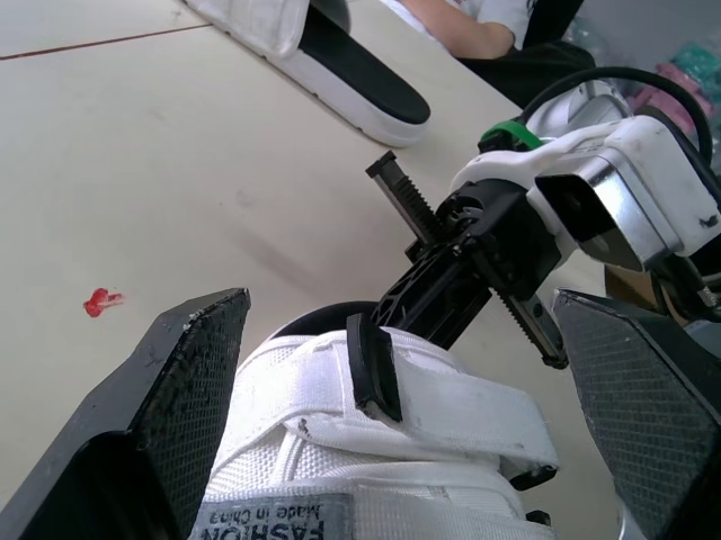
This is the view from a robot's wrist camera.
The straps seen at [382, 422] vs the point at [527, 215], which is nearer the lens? the straps seen at [382, 422]
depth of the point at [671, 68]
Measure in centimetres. ~116 centimetres
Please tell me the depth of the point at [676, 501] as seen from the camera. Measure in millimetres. ~63 millimetres
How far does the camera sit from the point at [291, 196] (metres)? ~0.27 metres
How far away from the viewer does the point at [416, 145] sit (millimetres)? ~389 millimetres
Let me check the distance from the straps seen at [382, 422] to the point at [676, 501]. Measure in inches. ~2 inches
